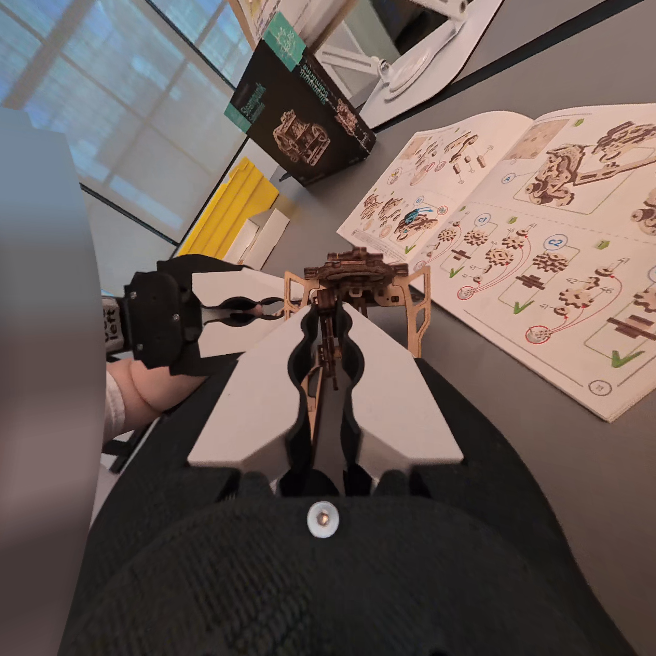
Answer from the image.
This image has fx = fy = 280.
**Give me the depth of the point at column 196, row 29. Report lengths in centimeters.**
237.5 cm.

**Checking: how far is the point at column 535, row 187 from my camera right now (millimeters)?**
167 mm.

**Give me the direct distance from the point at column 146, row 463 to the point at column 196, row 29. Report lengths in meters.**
3.650 m.

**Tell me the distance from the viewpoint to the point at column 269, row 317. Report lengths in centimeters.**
19.0 cm.

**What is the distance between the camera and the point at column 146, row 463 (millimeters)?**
64 mm.

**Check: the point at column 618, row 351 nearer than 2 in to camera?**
Nope.

